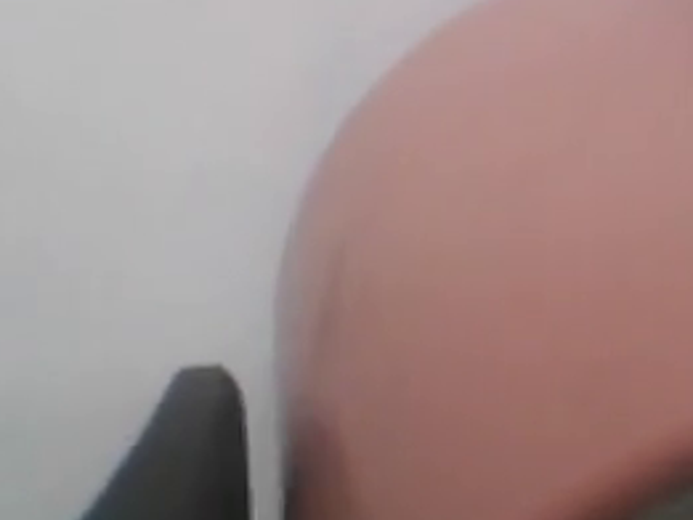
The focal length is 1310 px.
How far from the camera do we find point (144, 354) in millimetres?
156

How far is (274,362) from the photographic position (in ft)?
0.504

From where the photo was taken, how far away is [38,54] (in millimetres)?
144

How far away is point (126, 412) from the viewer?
0.158 m

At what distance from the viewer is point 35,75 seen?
0.476 ft

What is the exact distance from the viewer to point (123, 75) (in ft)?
0.478

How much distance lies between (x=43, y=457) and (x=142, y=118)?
0.044 metres

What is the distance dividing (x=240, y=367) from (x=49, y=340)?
0.023 m

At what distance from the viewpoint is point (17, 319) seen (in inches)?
6.05

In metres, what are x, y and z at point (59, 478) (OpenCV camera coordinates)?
(-0.035, 0.027, 0.160)

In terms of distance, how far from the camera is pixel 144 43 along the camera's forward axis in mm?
145

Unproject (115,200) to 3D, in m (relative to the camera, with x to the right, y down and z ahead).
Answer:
(-0.027, -0.007, 0.150)

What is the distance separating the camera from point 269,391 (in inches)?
6.19

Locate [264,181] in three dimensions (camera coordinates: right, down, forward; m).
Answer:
(-0.010, -0.009, 0.150)

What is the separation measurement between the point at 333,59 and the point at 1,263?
4.5 centimetres

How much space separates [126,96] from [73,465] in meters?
0.046
